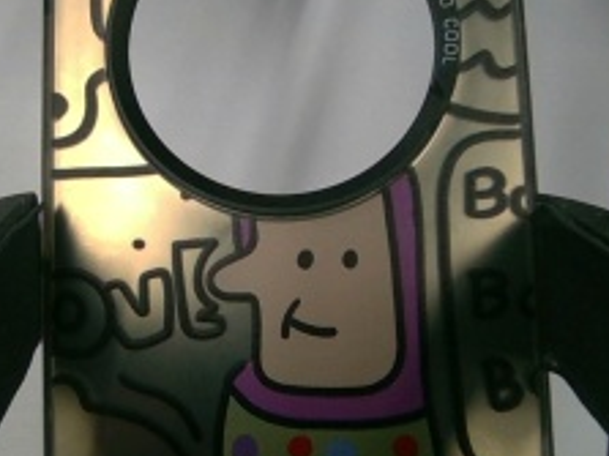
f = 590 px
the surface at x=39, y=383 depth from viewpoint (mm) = 183
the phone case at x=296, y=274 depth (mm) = 86
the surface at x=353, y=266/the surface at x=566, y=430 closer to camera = surface at x=353, y=266
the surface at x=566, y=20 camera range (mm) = 246
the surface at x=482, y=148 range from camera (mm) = 90
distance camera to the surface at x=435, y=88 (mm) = 91
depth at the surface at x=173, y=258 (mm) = 85
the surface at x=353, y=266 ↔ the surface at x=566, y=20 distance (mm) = 206
